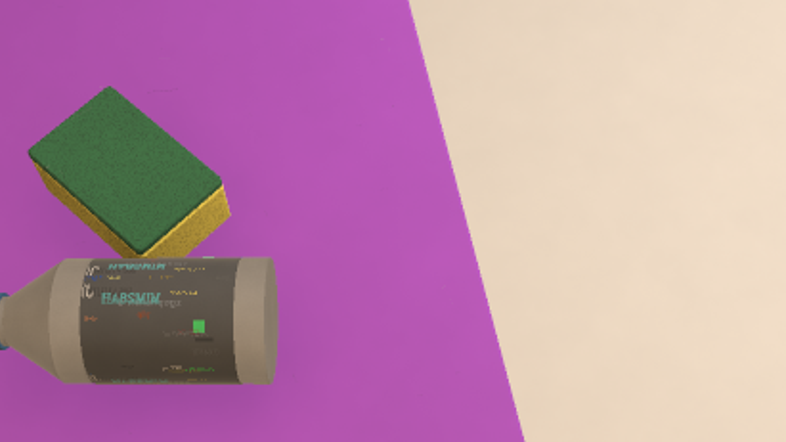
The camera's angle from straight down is 30°.
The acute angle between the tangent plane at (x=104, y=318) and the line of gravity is 67°.
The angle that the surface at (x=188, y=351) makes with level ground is 53°.
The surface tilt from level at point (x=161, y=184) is 0°.
